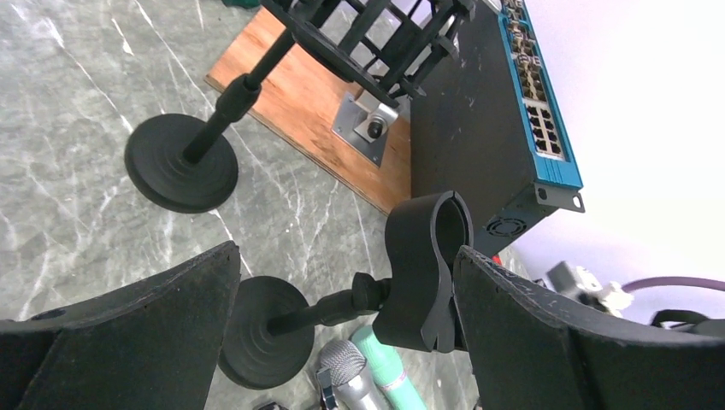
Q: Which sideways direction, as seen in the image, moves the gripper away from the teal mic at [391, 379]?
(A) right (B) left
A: B
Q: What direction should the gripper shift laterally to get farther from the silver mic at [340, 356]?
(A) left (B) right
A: B
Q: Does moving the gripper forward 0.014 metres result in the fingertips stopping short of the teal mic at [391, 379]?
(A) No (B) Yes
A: B
